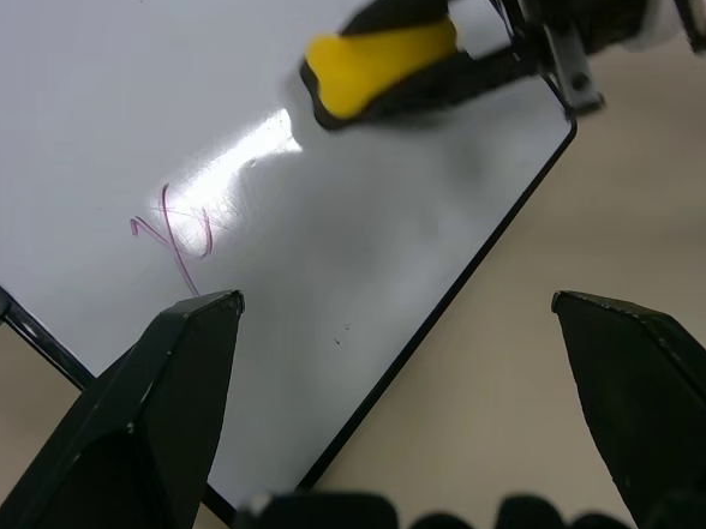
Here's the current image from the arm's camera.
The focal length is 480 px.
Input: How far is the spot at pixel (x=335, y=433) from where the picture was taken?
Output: 0.168m or so.
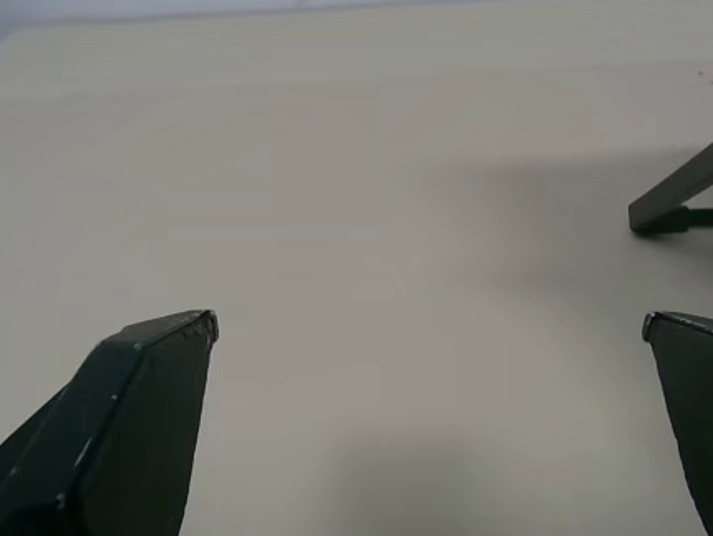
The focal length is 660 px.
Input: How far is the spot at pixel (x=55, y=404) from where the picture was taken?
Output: 0.068m or so.
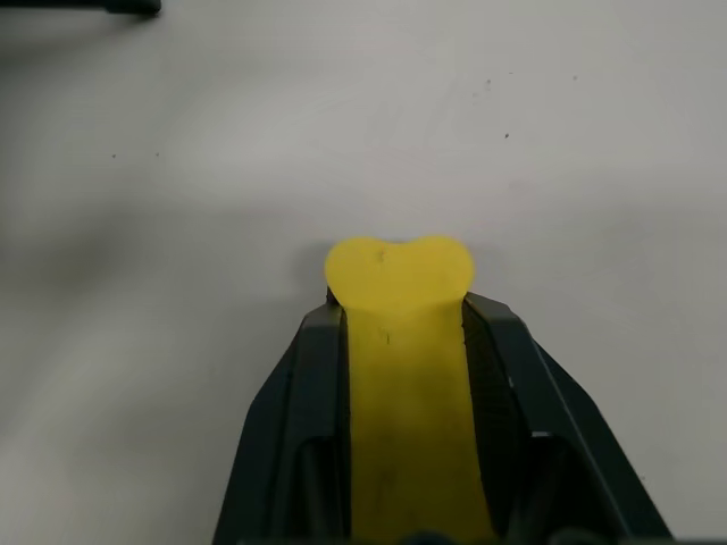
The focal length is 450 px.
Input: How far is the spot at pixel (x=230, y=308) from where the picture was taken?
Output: 0.107m or so.
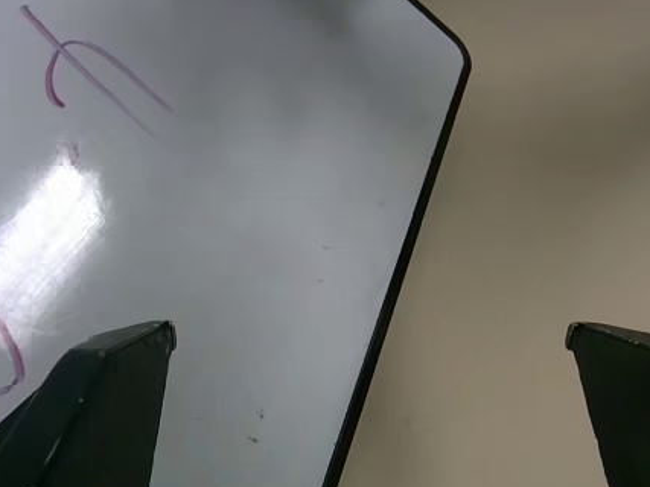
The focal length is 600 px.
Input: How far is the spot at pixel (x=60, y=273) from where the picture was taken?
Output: 0.140m or so.
